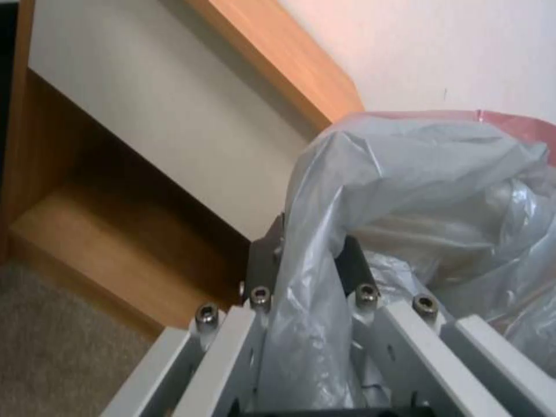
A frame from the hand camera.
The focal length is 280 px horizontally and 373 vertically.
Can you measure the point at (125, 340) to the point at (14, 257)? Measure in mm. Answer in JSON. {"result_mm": 193}
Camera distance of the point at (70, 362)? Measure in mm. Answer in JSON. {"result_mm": 422}
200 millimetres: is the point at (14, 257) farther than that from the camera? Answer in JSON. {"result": true}
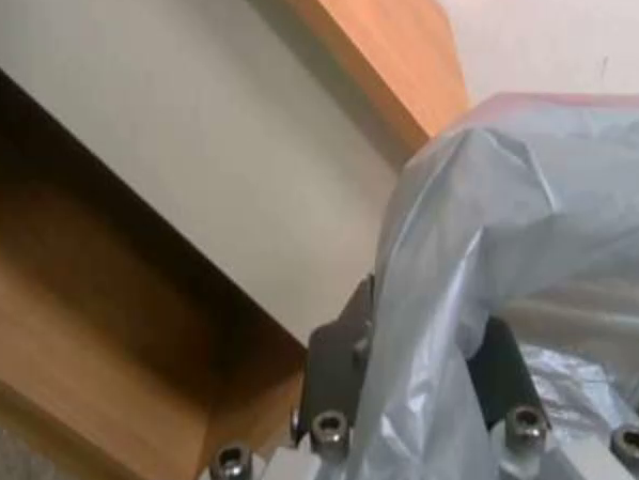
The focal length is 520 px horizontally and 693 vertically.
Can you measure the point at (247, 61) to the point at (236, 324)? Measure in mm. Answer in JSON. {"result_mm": 405}
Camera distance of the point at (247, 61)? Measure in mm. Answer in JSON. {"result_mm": 314}
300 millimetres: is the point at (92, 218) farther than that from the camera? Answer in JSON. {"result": true}
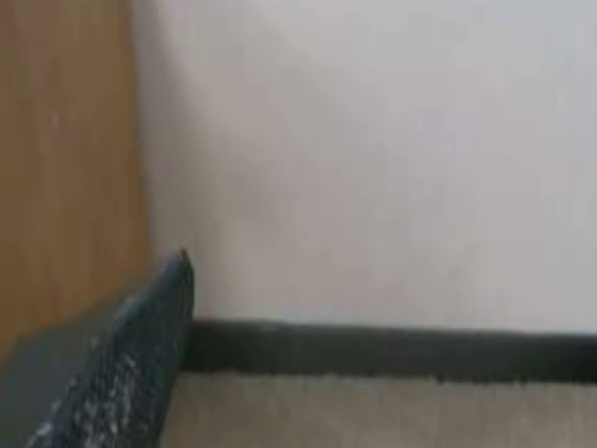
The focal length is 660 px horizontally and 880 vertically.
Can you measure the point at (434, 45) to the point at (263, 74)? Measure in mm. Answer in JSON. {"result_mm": 171}
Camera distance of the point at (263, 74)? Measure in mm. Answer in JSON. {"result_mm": 677}
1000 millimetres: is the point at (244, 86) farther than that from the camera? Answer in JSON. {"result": false}
